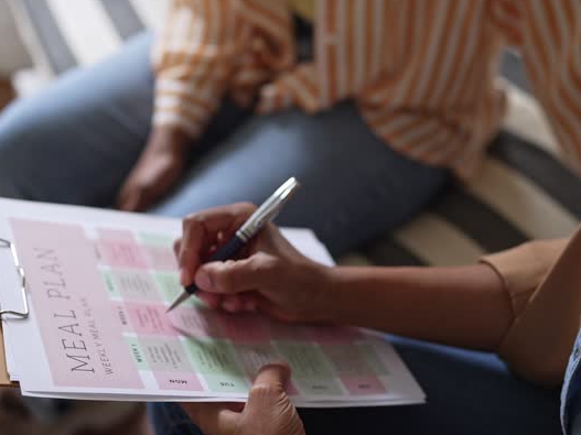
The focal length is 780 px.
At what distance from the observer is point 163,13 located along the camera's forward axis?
1376 millimetres

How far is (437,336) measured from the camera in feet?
2.47

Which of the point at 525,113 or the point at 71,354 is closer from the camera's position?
the point at 71,354

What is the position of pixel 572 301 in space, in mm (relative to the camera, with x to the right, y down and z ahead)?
(243, 72, 689)

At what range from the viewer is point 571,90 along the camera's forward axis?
3.06 feet

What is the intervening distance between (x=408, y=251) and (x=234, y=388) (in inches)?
16.4

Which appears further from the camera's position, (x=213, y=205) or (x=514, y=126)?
(x=514, y=126)

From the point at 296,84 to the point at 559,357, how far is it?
51cm

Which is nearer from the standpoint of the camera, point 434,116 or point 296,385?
point 296,385

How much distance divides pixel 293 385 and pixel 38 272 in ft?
0.78

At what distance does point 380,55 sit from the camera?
1.03 meters

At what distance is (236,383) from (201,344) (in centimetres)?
5

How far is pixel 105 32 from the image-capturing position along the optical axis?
52.1 inches

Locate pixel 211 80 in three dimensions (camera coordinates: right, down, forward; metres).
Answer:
(-0.11, -0.19, 1.09)

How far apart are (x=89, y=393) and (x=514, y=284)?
15.4 inches

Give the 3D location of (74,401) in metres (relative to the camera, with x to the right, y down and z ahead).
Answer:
(-0.33, 0.28, 1.17)

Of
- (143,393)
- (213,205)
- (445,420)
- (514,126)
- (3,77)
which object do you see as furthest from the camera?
(3,77)

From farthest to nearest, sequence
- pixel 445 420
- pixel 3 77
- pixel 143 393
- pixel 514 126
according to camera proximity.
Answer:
1. pixel 3 77
2. pixel 514 126
3. pixel 445 420
4. pixel 143 393

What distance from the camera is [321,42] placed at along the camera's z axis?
3.34ft

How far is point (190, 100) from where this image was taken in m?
1.06

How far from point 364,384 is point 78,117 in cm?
56

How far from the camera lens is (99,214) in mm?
782

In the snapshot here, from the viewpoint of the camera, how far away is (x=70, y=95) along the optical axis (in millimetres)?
1049
